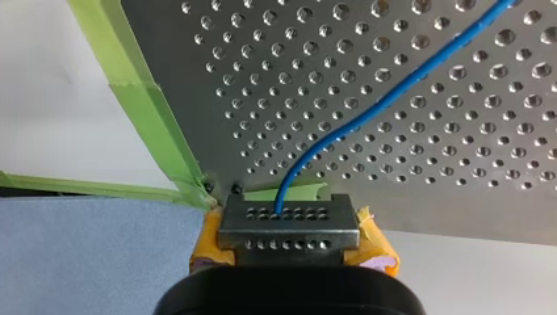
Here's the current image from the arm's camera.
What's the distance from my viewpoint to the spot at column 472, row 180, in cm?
Roughly 28.0 cm.
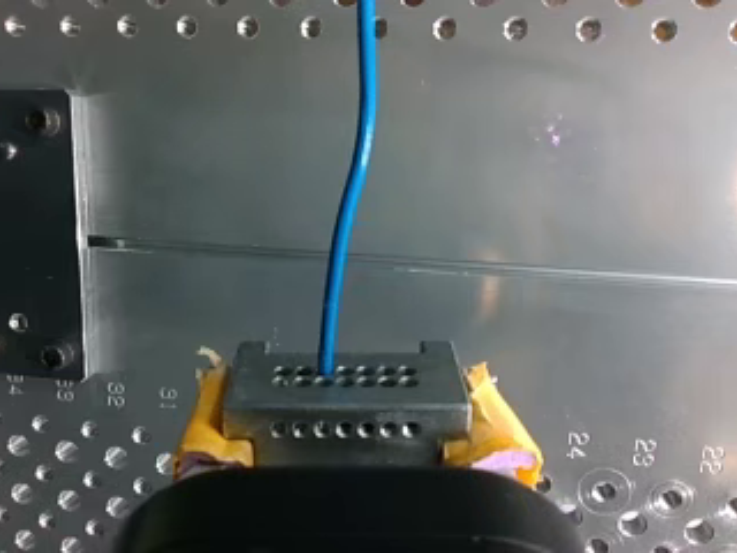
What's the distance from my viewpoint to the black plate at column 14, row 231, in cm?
Roughly 23.5 cm.
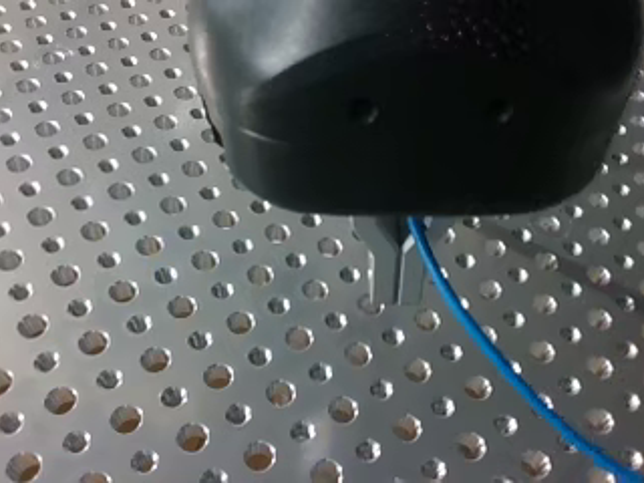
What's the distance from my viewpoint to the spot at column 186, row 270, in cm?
Roughly 21.3 cm.
